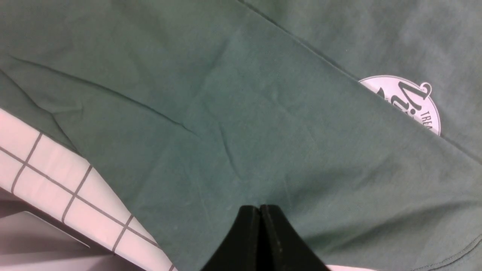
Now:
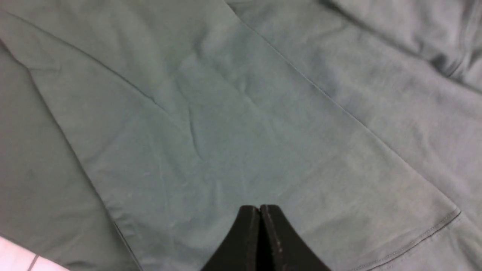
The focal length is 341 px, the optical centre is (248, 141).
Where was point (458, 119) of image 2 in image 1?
out of view
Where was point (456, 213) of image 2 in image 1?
out of view
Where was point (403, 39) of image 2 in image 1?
out of view
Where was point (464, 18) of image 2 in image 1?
out of view
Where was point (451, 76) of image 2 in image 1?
out of view
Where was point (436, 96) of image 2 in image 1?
out of view
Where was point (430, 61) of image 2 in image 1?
out of view
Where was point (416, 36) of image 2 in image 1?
out of view
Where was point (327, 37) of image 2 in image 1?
out of view
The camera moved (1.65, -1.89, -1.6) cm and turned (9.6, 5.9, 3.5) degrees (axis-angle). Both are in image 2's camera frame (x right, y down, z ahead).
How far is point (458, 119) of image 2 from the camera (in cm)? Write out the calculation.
In image 1: out of view, so can't triangulate
Depth by eye ≈ 29.6 cm
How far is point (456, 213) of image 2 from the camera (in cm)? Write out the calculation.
In image 1: out of view, so can't triangulate
Depth by eye ≈ 29.0 cm
